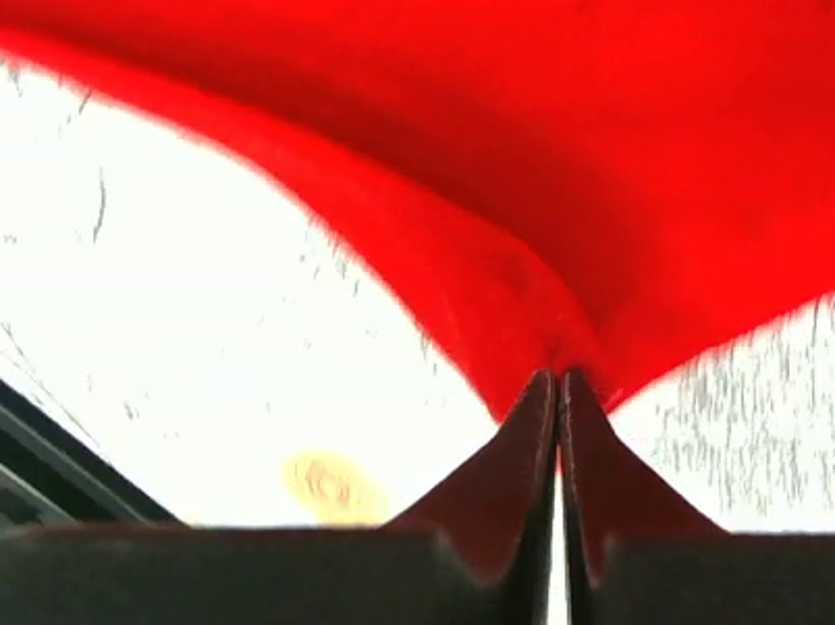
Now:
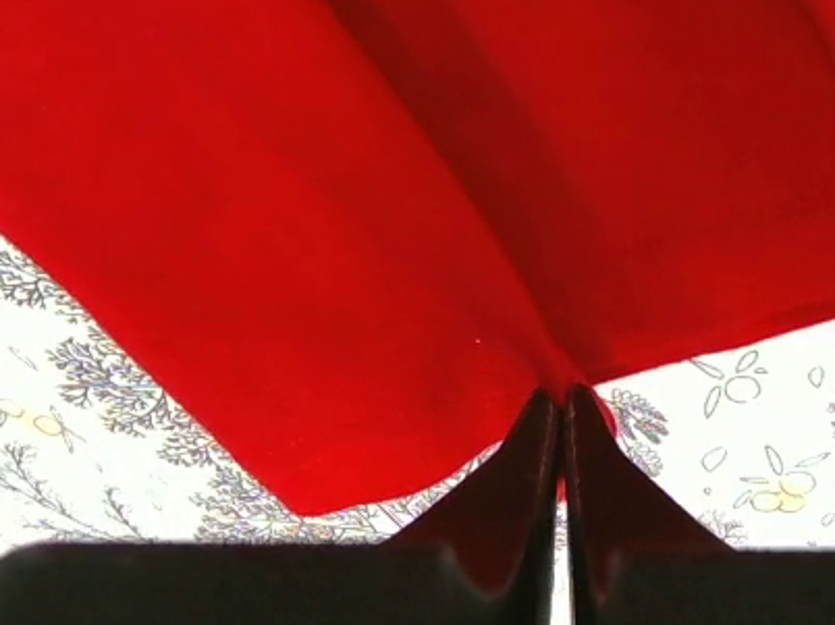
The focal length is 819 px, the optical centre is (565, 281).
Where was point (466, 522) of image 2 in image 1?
on the gripper
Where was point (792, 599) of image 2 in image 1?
on the gripper
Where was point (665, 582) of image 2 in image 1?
on the gripper
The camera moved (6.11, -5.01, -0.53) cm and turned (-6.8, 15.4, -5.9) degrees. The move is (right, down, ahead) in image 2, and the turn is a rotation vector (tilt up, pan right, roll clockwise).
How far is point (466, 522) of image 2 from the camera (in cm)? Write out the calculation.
Same point in image 1: it moves with the camera, so can't triangulate
Estimated depth ~ 8.0 cm
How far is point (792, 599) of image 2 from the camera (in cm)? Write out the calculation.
Same point in image 1: it moves with the camera, so can't triangulate
Estimated depth ~ 3.2 cm
